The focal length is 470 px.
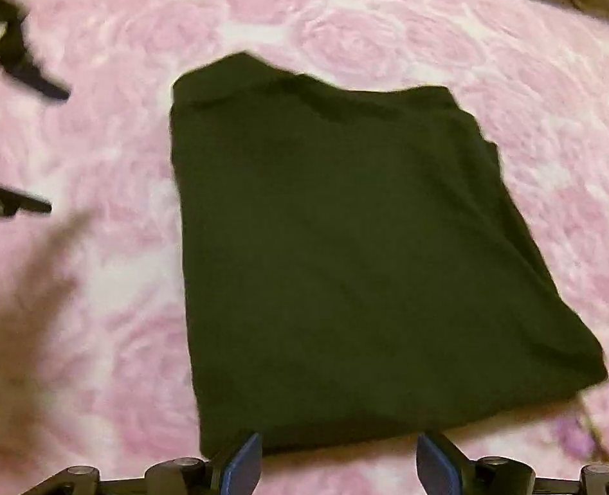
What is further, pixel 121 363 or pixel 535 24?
pixel 535 24

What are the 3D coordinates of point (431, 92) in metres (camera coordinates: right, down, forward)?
(0.104, -0.132, 0.378)

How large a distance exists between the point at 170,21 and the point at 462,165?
0.304m

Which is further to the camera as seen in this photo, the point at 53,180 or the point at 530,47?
the point at 530,47

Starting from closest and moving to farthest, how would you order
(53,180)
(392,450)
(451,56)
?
1. (392,450)
2. (53,180)
3. (451,56)

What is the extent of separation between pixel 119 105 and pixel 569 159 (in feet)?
1.231

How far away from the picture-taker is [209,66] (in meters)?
0.371

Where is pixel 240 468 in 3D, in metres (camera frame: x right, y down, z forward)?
(-0.014, 0.047, 0.095)

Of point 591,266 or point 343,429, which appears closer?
point 343,429

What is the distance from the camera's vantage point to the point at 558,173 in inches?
14.07

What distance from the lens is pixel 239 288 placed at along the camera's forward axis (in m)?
0.261

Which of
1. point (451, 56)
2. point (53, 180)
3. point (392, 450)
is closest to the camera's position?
point (392, 450)

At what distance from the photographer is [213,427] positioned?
0.222 m

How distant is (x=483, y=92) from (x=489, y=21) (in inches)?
6.27

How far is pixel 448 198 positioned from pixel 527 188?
7.9 centimetres

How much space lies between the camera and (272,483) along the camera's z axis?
0.214 meters

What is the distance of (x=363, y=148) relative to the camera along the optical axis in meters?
0.331

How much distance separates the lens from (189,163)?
307mm

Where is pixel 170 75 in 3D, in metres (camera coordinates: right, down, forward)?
(-0.111, -0.145, 0.371)

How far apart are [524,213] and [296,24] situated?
274mm

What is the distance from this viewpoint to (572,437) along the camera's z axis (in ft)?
0.780

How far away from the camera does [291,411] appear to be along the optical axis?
0.230 m

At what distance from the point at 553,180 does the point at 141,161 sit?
0.314m
